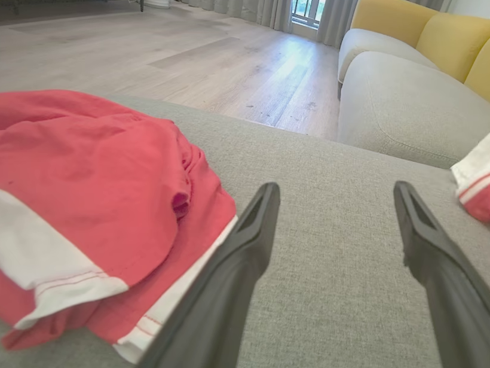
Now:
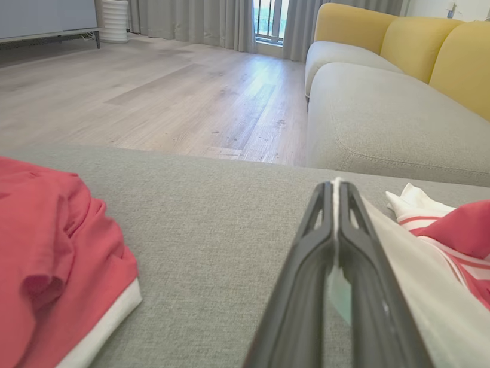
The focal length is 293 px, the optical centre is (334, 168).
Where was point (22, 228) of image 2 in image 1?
[147, 158]
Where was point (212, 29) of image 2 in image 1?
[250, 4]
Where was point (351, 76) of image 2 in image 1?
[390, 67]
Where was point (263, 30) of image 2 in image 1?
[300, 11]
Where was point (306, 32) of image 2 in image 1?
[343, 17]
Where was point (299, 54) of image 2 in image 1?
[333, 39]
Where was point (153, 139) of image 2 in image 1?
[192, 105]
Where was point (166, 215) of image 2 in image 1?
[247, 168]
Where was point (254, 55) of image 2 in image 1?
[289, 35]
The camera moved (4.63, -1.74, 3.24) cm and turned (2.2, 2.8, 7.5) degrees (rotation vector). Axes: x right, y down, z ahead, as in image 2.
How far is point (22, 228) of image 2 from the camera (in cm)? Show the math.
In image 1: (147, 158)
Lens distortion: too large to triangulate
Depth by eye ~ 16.8 cm
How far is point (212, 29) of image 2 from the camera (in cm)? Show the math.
In image 1: (250, 4)
Lens distortion: small
With the camera's turn undone = (250, 4) rotated by (-2.2, -2.8, -7.5) degrees = (216, 29)
Parallax in x = 216 - 212 = 4 px, too small to triangulate
Depth by eye ~ 325.7 cm
